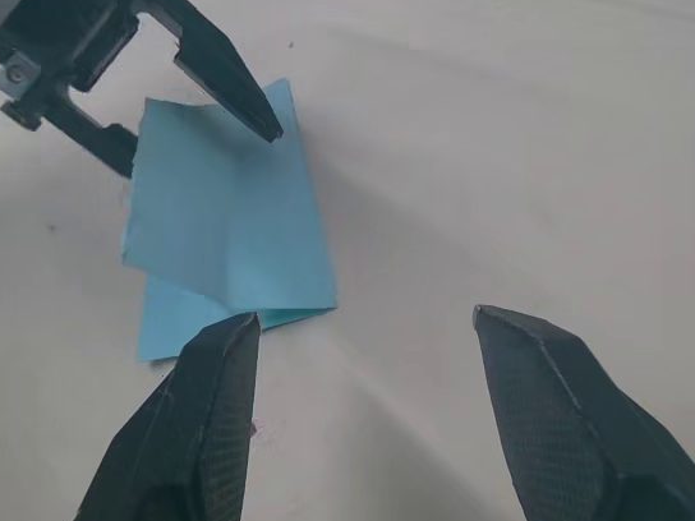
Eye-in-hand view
(1) Say how much deeper pixel [300, 88] sits than pixel [277, 266]. Give it in cm. Roughly is fine. Number only.
Solution: 7
(2) Say how much deeper pixel [289, 273] sits than pixel [529, 492]. Give it in cm. Roughly is fine. Number only.
Solution: 11
(3) Say how much deeper pixel [320, 120] sits than pixel [90, 124]. Give it in cm. Roughly is fine. Number only.
Solution: 6
(4) In the actual world, pixel [300, 88] is how far from pixel [15, 61] in cm? Roughly is fine. Number only.
Solution: 13
(5) Along the viewing direction, how far away is pixel [15, 61] in cm? Roughly is fine. Number only.
Solution: 15
(6) For the log: distance between pixel [529, 492] and pixel [90, 124] in cm? Roughly is fine. Number only.
Solution: 19
